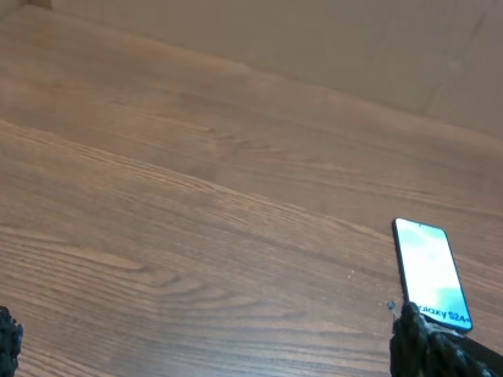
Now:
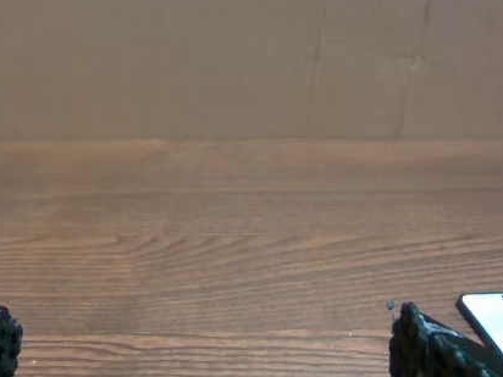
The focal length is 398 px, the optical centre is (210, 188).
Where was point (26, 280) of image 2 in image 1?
[156, 138]
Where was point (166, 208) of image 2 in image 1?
[242, 118]
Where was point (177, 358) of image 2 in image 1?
[235, 199]
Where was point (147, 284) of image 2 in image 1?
[224, 160]
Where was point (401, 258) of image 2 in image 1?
[375, 190]
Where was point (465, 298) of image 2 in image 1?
[397, 220]
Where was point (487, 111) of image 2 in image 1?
[497, 114]
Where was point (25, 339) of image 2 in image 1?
[158, 168]
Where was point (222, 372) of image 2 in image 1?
[256, 212]
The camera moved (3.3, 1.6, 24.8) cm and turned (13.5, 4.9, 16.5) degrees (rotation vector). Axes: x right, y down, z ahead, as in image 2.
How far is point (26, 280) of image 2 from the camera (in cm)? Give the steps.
Same point in image 1: (156, 138)
Lens distortion: small
Without the rotation = (156, 138) rotated by (-13.5, -4.9, -16.5) degrees = (122, 254)
Shift in x = 122 - 26 = 96 px
Pixels from centre = 122 - 210 = -88 px
Depth = (focal length · move right - pixels from centre · move ahead) / shift = (398 · 3.3 - (-88) · 24.8) / 96 = (1313.4 - (-2182.4)) / 96 = 3495.8 / 96 = 36.4 cm
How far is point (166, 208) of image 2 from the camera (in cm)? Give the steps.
Same point in image 1: (242, 118)
Lens distortion: small
Without the rotation = (242, 118) rotated by (-13.5, -4.9, -16.5) degrees = (200, 210)
Shift in x = 200 - 166 = 34 px
Pixels from centre = 200 - 210 = -10 px
Depth = (focal length · move right - pixels from centre · move ahead) / shift = (398 · 3.3 - (-10) · 24.8) / 34 = (1313.4 - (-248)) / 34 = 1561.4 / 34 = 45.9 cm
